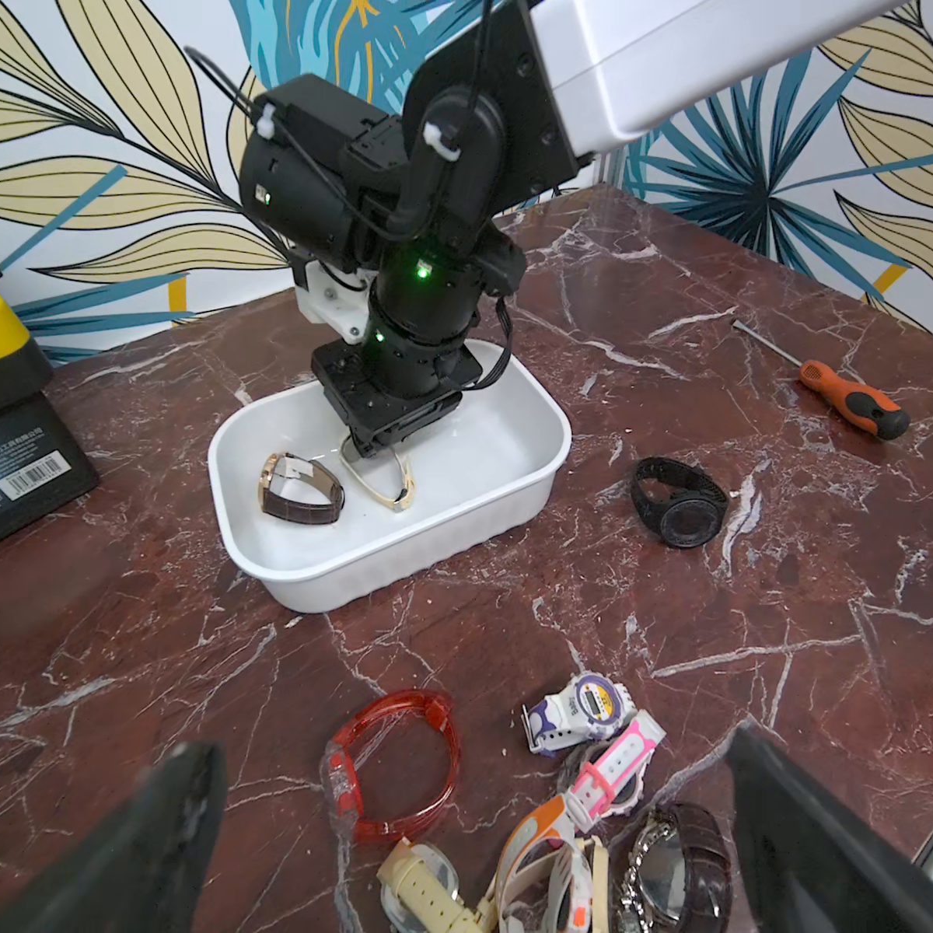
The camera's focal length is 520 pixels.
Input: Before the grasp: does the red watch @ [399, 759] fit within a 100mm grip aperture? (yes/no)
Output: yes
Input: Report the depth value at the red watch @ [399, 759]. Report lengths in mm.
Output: 302mm
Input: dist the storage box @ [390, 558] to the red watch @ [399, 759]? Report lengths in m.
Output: 0.112m
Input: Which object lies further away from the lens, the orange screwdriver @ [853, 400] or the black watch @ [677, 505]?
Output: the orange screwdriver
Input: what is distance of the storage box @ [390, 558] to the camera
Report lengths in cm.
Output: 34.8cm
